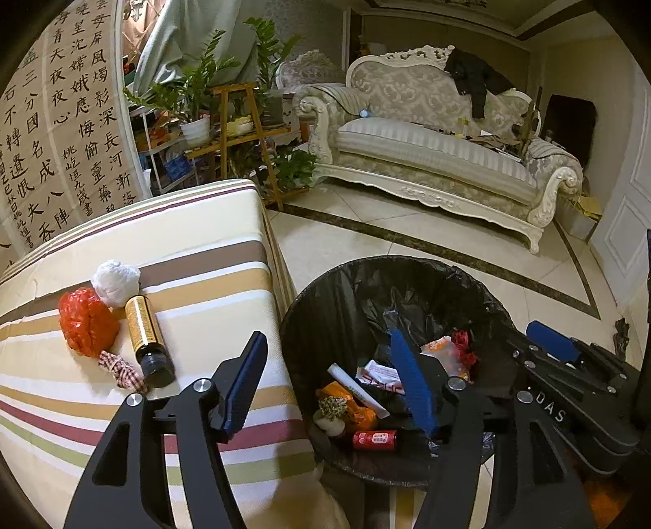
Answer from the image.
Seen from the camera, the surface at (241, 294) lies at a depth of 7.0 in.
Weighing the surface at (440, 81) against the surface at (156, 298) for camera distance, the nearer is the surface at (156, 298).
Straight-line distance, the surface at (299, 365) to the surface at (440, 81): 80.8 in.
